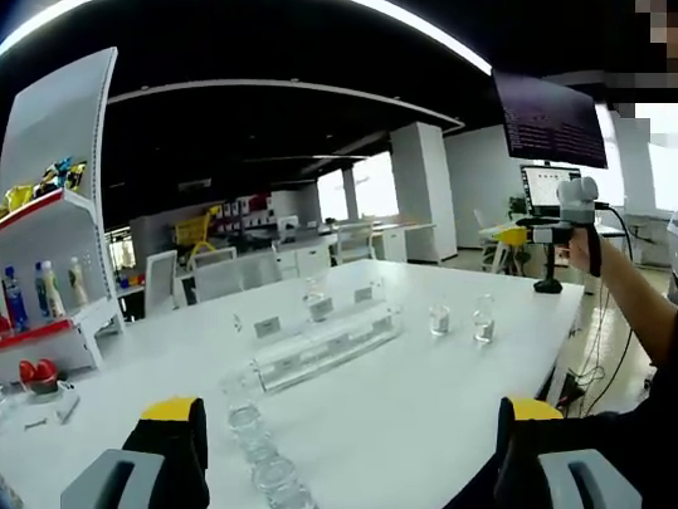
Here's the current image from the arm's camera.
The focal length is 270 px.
**Question:** Estimate the real-world distance between the point at x=396, y=184 and the point at x=483, y=202.
**Answer:** 182 cm

**Question:** Estimate the real-world distance between the point at x=483, y=411 and the point at x=312, y=303.
**Answer:** 37 cm

**Question:** Estimate the real-world distance between the point at x=345, y=441 and the point at x=515, y=385.
**Answer:** 27 cm

**Question:** distance from camera to the point at x=345, y=441?
**Answer:** 28 cm

**Question:** Looking at this photo, would you say the point at x=396, y=184 is nearer to the camera than the point at x=483, y=411?
**Answer:** no

**Question:** If I'm looking through this camera, how far away is the point at x=312, y=303?
**Answer:** 53 cm

